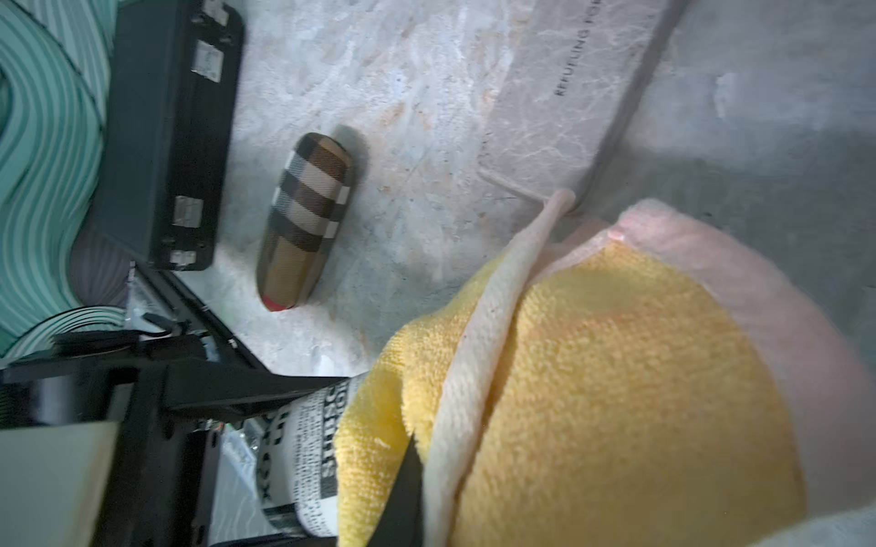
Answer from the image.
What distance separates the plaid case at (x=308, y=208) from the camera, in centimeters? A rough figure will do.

Somewhere near 26 cm.

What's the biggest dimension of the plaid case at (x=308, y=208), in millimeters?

Around 158 mm, longest side.

